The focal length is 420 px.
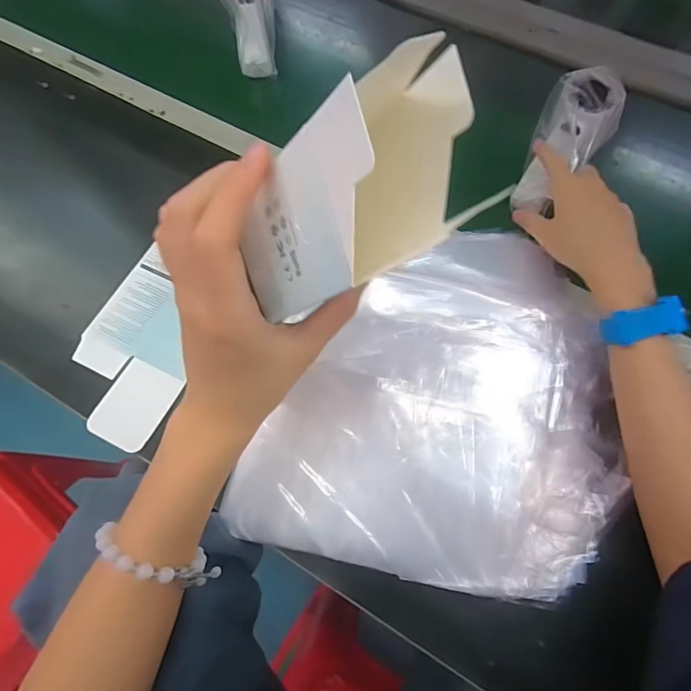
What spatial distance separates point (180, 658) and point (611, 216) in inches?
17.45

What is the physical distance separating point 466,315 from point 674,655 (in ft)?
0.871

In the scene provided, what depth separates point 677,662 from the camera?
22.3cm

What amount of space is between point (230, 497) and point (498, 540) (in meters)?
0.209

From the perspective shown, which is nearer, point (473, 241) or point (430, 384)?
point (430, 384)

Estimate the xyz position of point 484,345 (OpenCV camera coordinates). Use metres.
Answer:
(0.117, 0.001, 0.343)

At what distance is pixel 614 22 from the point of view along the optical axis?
647 millimetres

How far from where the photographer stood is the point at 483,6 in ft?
1.882

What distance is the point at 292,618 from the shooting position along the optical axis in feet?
2.796

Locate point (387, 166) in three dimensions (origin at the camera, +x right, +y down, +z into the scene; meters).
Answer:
(0.017, -0.068, 0.162)

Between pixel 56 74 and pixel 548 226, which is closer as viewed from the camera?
pixel 548 226

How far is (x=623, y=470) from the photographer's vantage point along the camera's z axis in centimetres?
29.9

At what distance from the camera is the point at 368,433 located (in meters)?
0.338

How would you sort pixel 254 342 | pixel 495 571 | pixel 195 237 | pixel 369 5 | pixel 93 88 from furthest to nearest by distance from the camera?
pixel 369 5 → pixel 93 88 → pixel 495 571 → pixel 254 342 → pixel 195 237

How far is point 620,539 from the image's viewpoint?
30.3 centimetres

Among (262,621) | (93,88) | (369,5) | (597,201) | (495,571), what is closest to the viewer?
(495,571)

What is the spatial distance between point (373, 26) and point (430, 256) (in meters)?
0.457

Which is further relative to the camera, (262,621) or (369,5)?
(262,621)

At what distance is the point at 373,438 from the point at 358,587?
0.118m

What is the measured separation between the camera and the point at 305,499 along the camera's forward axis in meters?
0.338

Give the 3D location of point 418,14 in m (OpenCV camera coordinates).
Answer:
(0.109, -0.479, 0.620)

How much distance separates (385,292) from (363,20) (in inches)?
19.74

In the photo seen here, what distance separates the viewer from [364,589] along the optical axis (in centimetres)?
33.0
